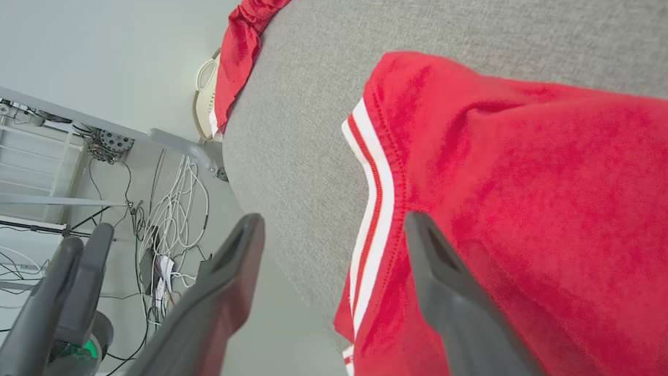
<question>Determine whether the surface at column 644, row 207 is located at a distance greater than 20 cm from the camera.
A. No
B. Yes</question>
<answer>A</answer>
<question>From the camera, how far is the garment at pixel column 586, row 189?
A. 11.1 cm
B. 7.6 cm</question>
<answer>A</answer>
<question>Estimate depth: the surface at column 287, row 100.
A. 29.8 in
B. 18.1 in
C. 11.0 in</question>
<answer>C</answer>
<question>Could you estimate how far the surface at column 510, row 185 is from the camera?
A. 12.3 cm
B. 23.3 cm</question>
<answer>A</answer>
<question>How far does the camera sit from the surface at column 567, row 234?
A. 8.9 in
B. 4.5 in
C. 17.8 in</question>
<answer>B</answer>
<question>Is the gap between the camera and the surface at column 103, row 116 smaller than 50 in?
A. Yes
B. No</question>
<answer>A</answer>
